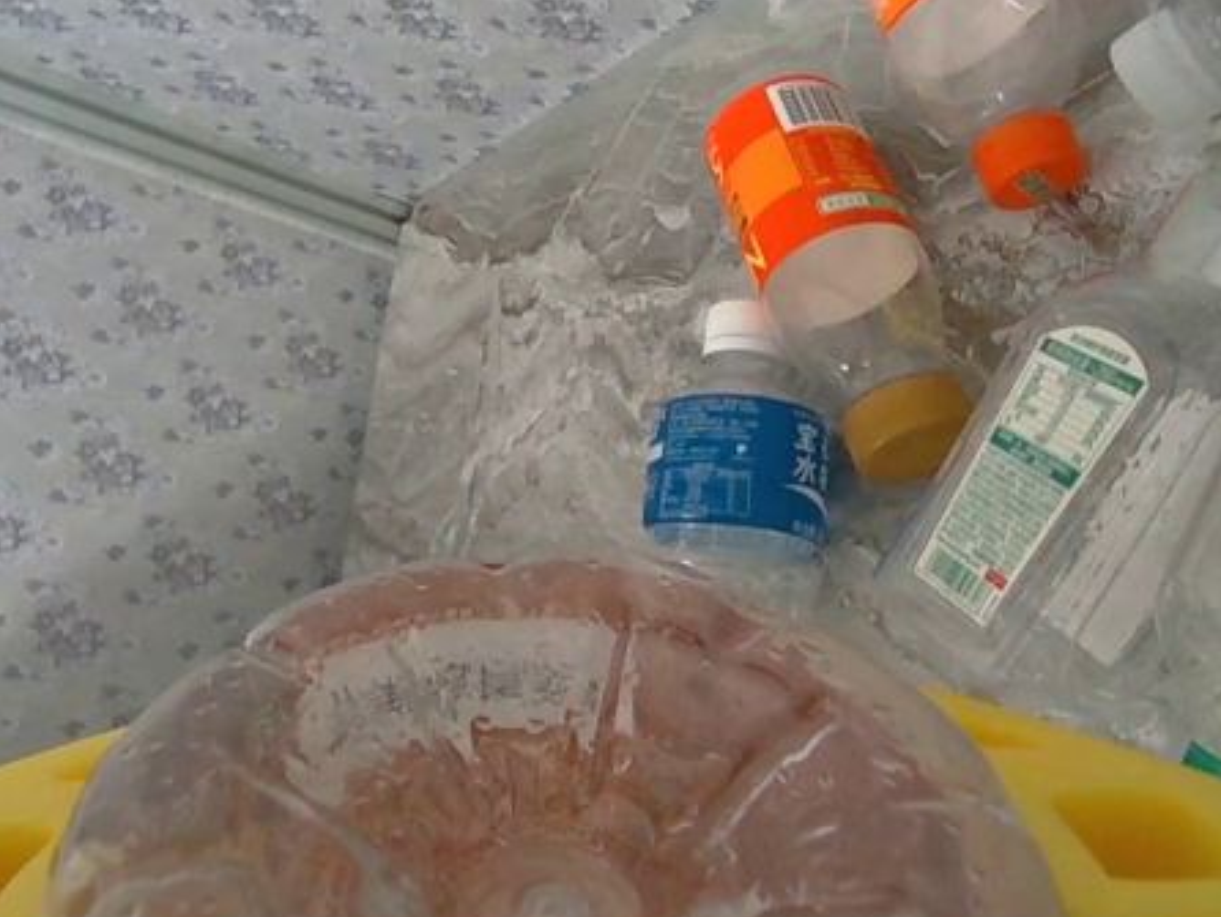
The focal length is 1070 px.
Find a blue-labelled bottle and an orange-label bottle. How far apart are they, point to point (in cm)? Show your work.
Blue-labelled bottle: pixel (737, 447), depth ≈ 36.4 cm
Orange-label bottle: pixel (800, 173), depth ≈ 37.2 cm
Gap across the image ≈ 9.7 cm
Depth gap = 37.2 − 36.4 = 0.8 cm
Straight-line distance = √(gap across the image² + depth gap²) = √(9.7² + 0.8²) = 9.7 cm
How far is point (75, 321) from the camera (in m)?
0.753
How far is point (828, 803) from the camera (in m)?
0.062
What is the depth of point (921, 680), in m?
0.340
